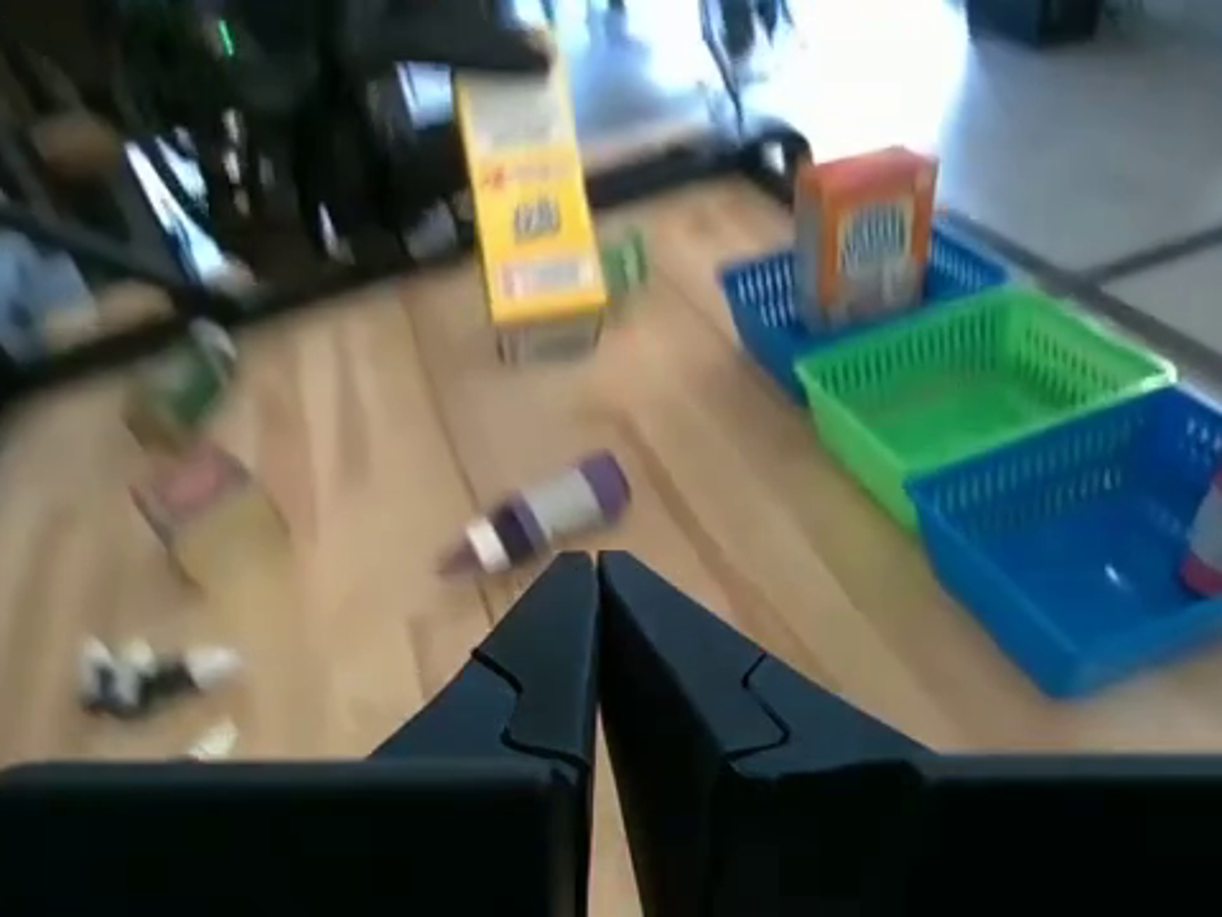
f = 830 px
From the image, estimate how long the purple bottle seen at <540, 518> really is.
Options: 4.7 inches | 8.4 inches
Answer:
4.7 inches
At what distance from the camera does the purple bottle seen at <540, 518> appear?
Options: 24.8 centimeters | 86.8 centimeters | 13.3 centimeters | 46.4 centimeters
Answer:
46.4 centimeters
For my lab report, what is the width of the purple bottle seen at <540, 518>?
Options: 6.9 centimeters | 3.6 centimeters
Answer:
3.6 centimeters
